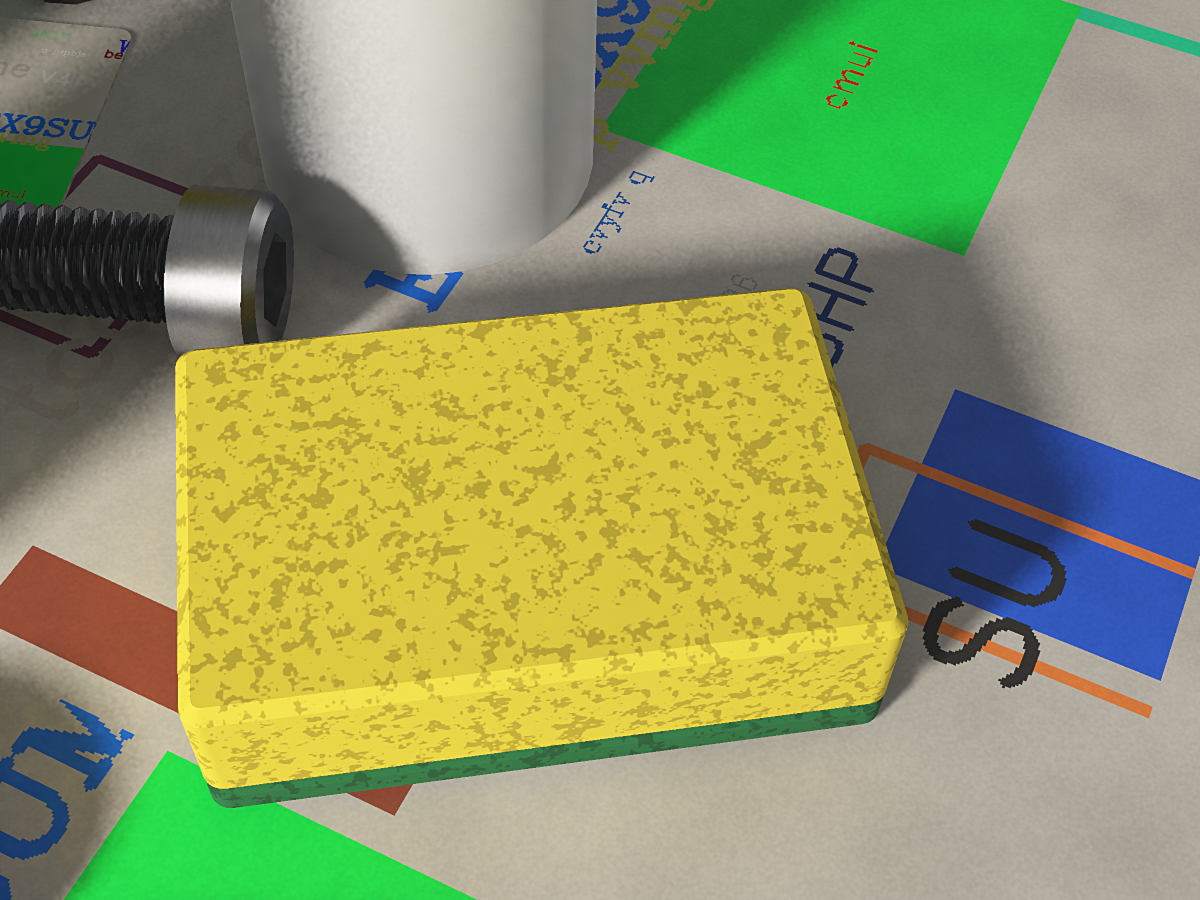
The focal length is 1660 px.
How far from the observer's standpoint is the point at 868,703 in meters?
0.256

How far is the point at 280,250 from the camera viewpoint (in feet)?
0.984

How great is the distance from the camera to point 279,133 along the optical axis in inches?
11.85

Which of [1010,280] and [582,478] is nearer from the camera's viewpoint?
[582,478]

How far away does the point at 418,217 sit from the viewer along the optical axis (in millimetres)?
304

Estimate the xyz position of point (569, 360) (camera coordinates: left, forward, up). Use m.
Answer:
(0.005, 0.266, 0.014)

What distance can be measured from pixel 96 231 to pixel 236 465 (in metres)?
0.064

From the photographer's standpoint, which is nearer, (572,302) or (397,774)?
(397,774)

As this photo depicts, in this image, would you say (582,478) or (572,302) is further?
(572,302)

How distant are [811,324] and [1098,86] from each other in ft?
0.397

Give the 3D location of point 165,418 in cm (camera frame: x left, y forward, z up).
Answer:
(7.7, 29.5, 0.6)

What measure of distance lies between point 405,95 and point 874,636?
4.73 inches

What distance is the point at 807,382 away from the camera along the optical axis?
26.5 centimetres

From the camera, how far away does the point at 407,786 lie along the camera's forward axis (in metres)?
0.255

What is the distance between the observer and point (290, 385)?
0.262 metres

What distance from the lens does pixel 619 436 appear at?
0.257 metres

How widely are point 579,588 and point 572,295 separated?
0.088 meters

